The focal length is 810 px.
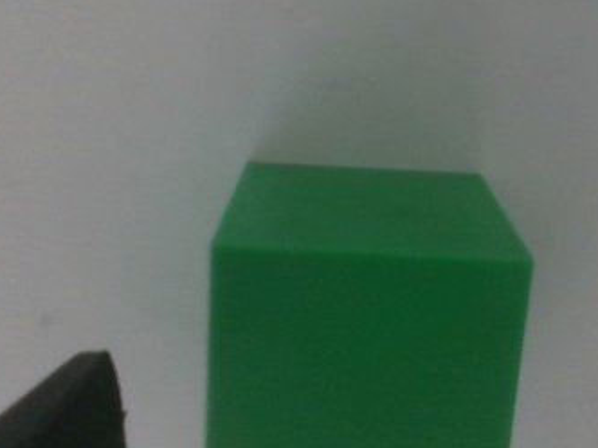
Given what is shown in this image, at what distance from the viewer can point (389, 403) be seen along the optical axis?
132 millimetres

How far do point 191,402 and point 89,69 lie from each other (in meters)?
0.08

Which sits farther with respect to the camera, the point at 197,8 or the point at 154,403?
the point at 154,403

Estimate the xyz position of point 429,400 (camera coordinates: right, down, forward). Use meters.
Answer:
(0.021, 0.029, 0.133)

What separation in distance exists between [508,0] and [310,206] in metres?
0.06

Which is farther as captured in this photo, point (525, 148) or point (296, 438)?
point (525, 148)

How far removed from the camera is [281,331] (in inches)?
5.11

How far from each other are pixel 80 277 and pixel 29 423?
0.08m

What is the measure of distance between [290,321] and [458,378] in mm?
30

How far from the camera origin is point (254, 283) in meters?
0.13

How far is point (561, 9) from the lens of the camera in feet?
0.50

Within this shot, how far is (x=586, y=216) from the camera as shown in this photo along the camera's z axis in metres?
0.17

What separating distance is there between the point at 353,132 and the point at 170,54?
39mm

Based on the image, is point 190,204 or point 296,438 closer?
point 296,438

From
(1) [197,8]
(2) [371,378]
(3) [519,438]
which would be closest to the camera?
(2) [371,378]

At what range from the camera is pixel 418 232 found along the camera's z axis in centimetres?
13.7

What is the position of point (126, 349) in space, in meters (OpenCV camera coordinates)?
(-0.037, 0.028, 0.183)

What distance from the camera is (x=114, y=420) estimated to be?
118 millimetres

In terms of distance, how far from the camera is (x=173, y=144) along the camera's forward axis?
6.51 inches

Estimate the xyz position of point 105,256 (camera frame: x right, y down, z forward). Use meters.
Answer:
(-0.040, 0.007, 0.174)

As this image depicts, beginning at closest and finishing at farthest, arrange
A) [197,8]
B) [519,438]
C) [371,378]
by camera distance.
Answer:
[371,378]
[197,8]
[519,438]

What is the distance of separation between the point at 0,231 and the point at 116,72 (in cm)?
4.1

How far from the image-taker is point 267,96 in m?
0.16
